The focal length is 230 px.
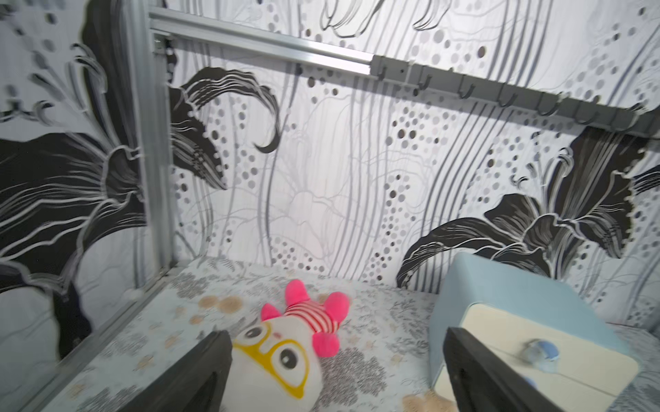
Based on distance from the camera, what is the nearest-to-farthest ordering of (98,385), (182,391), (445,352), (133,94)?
(182,391)
(445,352)
(98,385)
(133,94)

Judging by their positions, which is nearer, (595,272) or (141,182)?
(141,182)

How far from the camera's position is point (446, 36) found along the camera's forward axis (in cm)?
40.0

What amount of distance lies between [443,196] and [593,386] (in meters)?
0.33

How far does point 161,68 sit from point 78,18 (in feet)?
0.37

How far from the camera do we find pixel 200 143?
45.5 cm

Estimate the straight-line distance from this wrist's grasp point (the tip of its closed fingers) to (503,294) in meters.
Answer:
0.32

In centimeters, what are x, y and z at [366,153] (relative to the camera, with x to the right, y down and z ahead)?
(6.5, -10.1, 46.8)

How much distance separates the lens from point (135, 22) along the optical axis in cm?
35.7

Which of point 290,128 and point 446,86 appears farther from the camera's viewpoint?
point 290,128

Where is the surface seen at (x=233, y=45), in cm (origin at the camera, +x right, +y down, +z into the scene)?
(-16.1, -24.4, 37.3)

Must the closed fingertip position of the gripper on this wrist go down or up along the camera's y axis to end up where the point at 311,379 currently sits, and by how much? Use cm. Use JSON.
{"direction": "down", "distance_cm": 14.0}

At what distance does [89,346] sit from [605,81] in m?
0.96

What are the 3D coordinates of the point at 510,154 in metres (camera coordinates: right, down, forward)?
(0.362, -0.101, 0.476)

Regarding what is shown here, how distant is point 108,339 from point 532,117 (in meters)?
0.80

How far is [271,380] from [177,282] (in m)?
0.30

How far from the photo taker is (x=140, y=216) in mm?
449

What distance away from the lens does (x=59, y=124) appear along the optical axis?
290 mm

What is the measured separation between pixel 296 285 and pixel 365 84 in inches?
14.01

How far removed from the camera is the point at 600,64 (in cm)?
42.1

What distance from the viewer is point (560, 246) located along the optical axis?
1.792 ft

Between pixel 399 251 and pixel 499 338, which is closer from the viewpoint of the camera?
pixel 499 338

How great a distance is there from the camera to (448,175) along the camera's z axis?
0.49m

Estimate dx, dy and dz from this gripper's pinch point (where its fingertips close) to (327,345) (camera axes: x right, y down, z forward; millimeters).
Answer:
(-10, 128, 224)

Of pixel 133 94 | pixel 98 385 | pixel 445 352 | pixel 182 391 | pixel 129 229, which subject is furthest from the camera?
pixel 129 229

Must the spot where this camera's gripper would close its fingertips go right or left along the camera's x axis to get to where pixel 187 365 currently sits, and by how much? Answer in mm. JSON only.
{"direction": "left", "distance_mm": 46}

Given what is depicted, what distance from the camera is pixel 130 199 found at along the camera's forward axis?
0.42 metres
